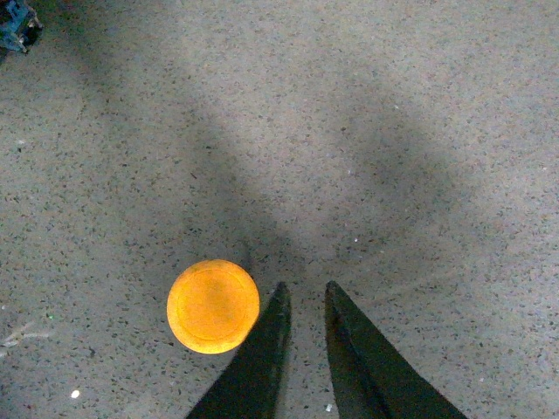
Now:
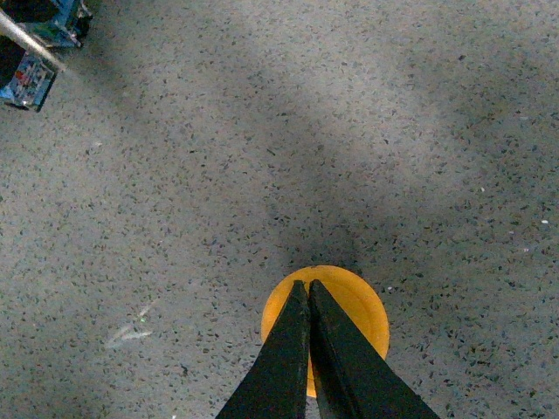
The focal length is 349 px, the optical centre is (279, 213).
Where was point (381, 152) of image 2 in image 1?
[279, 188]
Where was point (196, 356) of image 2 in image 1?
[105, 340]
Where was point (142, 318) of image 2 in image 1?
[56, 305]
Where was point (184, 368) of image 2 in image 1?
[92, 350]
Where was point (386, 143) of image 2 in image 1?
[283, 182]
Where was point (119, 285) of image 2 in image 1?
[36, 274]
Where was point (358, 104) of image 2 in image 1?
[266, 149]
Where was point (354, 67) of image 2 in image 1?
[267, 121]
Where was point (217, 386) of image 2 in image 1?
[121, 366]
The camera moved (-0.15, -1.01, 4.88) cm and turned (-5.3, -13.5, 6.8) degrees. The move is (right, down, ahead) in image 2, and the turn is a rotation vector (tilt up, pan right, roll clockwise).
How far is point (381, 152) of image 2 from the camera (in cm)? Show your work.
In image 1: (279, 188)
Lens distortion: small
Corrected for the turn = (279, 188) rotated by (5.3, 13.5, -6.8) degrees = (358, 149)
Parallax in x = 358 − 381 = -23 px
Pixels from centre = 358 − 279 = 79 px
Depth = (focal length × move right − pixels from centre × move ahead) / parallax = (349 × (-0.15) − 79 × 4.88) / (-23) = (-52.35 − 385.52) / (-23) = -437.87 / (-23) = 19.0 cm
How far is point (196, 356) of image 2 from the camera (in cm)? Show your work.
In image 1: (105, 340)
Lens distortion: small
Corrected for the turn = (105, 340) rotated by (5.3, 13.5, -6.8) degrees = (214, 309)
Parallax in y = 309 − 356 = -47 px
Pixels from centre = 309 − 213 = 96 px
Depth = (focal length × move down − pixels from centre × move ahead) / parallax = (349 × (-1.01) − 96 × 4.88) / (-47) = (-352.49 − 468.48) / (-47) = -820.97 / (-47) = 17.5 cm
